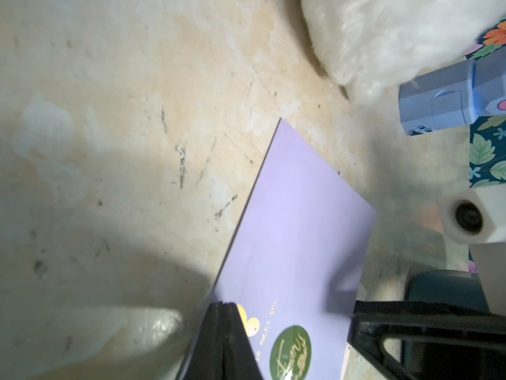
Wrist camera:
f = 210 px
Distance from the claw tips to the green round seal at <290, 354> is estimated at 0.06 m.
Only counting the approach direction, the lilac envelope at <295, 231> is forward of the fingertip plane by 0.04 m.
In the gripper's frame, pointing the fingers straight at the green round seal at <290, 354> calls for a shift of 0.04 m right and 0.05 m down.
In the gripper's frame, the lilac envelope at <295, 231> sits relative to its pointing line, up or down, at 0.01 m up.
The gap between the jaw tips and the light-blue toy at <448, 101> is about 0.29 m.
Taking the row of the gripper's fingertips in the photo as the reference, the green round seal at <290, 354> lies below it.
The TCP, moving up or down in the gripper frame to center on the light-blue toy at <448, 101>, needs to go 0.07 m up.
